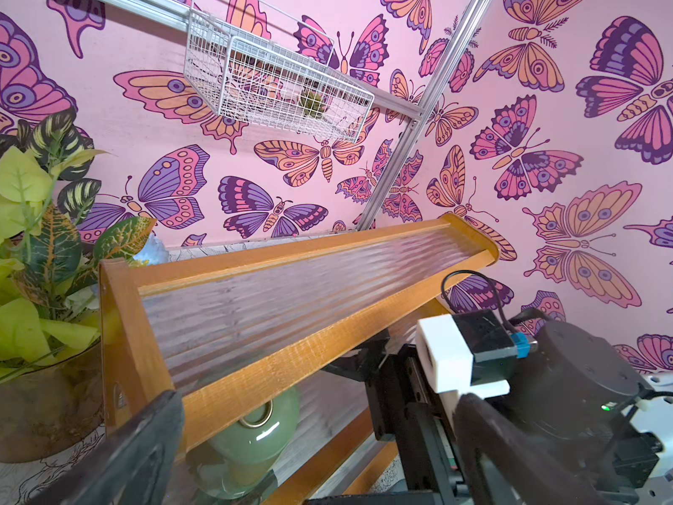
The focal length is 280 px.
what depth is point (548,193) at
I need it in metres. That's 0.657 metres.
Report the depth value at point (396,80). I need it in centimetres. Somewhere near 71.5 centimetres.
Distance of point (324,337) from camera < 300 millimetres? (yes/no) Yes.
